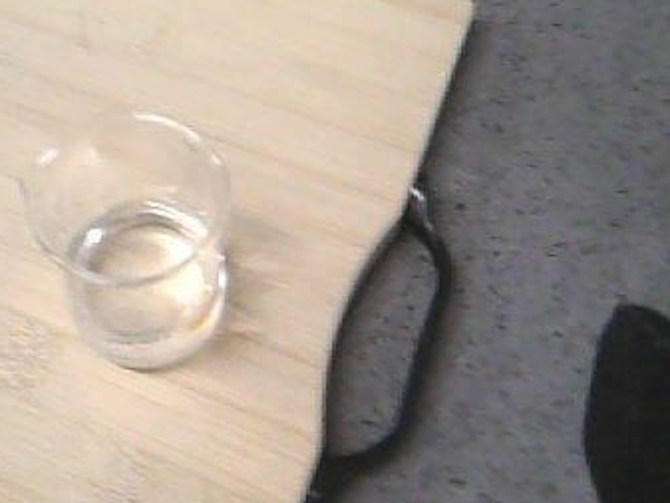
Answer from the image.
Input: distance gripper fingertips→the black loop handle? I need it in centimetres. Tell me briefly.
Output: Estimated at 15.9 centimeters.
